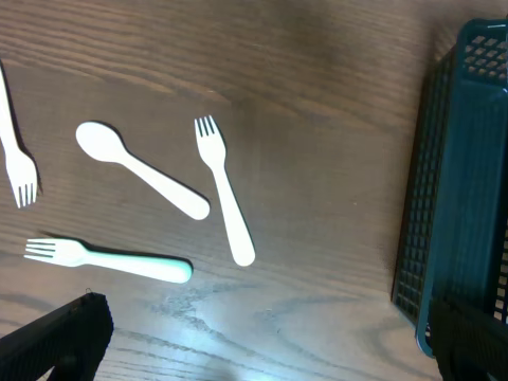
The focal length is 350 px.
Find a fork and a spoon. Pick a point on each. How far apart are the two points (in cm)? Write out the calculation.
Fork: pixel (20, 164), depth ≈ 34.5 cm
Spoon: pixel (100, 141), depth ≈ 35.1 cm
Offset in the image plane ≈ 8.2 cm
Depth offset = 35.1 - 34.5 = 0.6 cm
Distance = √(offset in the image plane² + depth offset²) = √(8.2² + 0.6²) = 8.2 cm
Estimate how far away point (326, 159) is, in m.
0.369
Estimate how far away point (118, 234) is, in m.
0.349
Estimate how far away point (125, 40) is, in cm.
36.1
